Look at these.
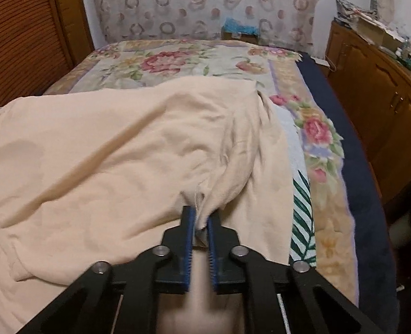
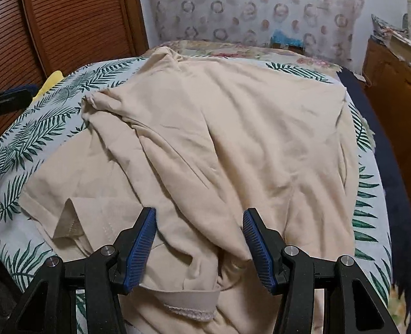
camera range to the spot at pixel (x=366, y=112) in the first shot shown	1.04 metres.
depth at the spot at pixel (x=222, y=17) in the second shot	1.61 metres.
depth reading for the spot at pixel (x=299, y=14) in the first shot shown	1.32 metres.
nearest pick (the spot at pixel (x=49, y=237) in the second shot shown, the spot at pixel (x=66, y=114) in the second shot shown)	The spot at pixel (x=49, y=237) in the second shot shown.
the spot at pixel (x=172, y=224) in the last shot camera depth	0.11 metres.
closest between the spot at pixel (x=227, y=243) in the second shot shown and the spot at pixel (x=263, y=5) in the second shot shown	The spot at pixel (x=227, y=243) in the second shot shown.
